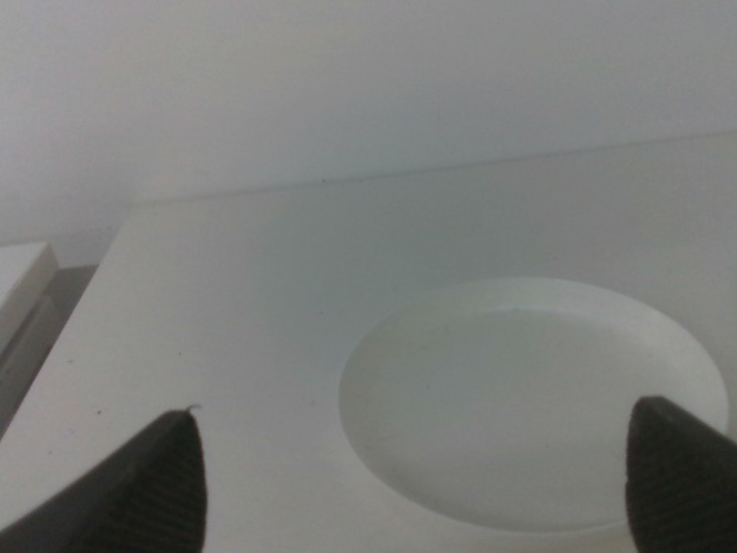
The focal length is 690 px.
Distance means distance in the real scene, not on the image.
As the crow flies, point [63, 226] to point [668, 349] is 51.7 centimetres.
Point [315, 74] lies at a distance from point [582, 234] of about 25.2 centimetres.
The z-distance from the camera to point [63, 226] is 63.3 centimetres.
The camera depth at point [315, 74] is 57.0 centimetres.
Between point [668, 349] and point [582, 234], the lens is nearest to point [668, 349].
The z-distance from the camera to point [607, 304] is 38.1 centimetres.
